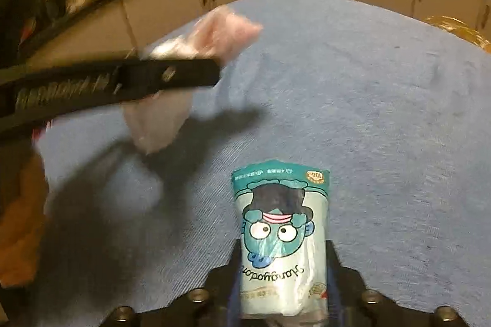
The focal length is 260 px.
- the pale green packet measured width: 4 cm.
- estimated depth of the pale green packet: 11 cm.
